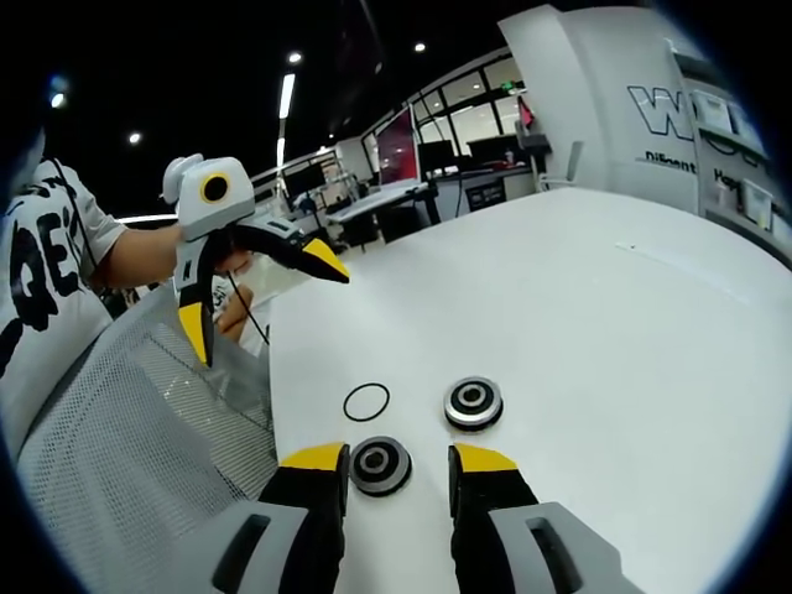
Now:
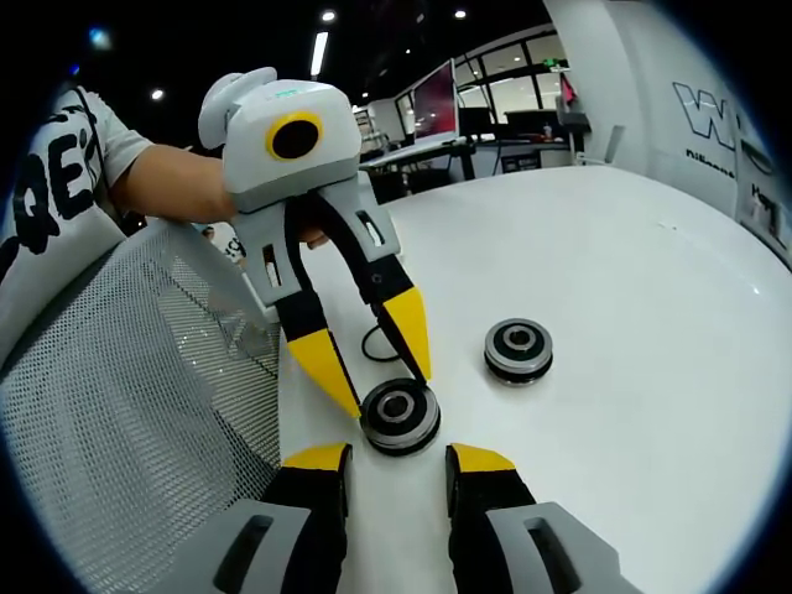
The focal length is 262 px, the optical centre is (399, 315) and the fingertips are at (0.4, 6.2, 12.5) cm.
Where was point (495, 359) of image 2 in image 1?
[453, 416]
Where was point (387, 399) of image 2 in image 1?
[367, 454]
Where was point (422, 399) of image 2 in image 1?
[395, 452]
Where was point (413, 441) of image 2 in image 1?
[391, 485]
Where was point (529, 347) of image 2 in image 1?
[480, 402]
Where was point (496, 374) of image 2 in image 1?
[456, 427]
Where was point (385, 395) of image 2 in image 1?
[365, 451]
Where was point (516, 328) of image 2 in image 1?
[469, 387]
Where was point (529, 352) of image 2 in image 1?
[481, 406]
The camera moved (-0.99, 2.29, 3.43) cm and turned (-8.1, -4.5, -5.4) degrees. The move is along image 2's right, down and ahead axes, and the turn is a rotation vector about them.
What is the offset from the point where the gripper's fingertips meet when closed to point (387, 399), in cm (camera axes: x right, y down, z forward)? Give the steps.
Same point in image 1: (367, 454)
Lens distortion: too large to triangulate
Depth by eye: about 13.5 cm
Right of the camera: about -0.6 cm
Down from the camera: about 4.5 cm
Offset = (right, down, depth) - fingertips = (-0.6, 4.5, 13.5) - (0.4, 6.2, 12.5) = (-1.0, -1.7, 1.0) cm
Between the fingers? maybe
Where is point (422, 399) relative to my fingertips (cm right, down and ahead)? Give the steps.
Same point in image 1: (395, 452)
Lens distortion: too large to triangulate
Depth by eye: about 13.1 cm
Right of the camera = (x - centre x) * depth / focal length = (422 - 399) * 13.1 / 262 = 1.2 cm
Down from the camera = (y - centre y) * depth / focal length = (399 - 315) * 13.1 / 262 = 4.2 cm
Offset = (right, down, depth) - fingertips = (1.2, 4.2, 13.1) - (0.4, 6.2, 12.5) = (0.8, -2.0, 0.6) cm
Between the fingers? no
